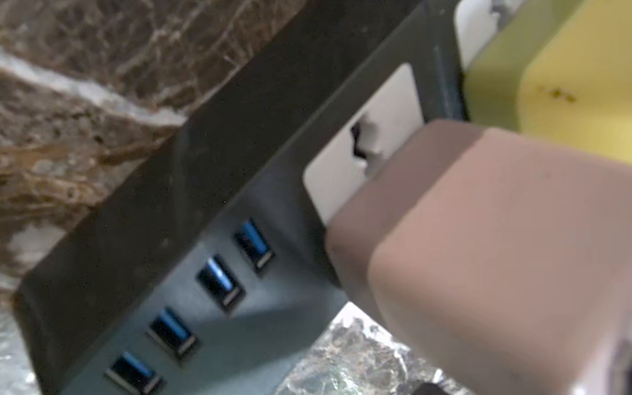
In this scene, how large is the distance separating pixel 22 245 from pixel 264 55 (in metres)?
0.068

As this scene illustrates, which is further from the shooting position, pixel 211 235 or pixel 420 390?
pixel 420 390

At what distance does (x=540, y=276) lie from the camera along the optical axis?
0.077 metres

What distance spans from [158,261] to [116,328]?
12 mm

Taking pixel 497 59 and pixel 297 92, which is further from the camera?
pixel 497 59

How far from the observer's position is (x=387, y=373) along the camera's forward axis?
21.6cm

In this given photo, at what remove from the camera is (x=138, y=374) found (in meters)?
0.074

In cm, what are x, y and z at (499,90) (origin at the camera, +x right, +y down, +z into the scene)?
(3.9, -2.3, 11.1)

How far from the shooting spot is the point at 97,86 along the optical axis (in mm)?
79

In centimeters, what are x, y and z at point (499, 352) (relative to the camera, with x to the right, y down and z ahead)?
(2.4, 2.0, 7.4)

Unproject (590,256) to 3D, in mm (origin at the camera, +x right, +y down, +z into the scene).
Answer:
(37, 7, 77)

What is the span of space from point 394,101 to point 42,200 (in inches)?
3.00

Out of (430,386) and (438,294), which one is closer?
(438,294)

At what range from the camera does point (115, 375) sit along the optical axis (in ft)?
0.230

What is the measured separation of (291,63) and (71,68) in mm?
47

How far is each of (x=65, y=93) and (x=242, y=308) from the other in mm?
53

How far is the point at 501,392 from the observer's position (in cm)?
7.8

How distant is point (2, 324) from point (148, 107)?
54 millimetres

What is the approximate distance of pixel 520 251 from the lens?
80 millimetres

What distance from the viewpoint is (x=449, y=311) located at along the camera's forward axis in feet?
0.256

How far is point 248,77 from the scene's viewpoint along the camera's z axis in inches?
3.91
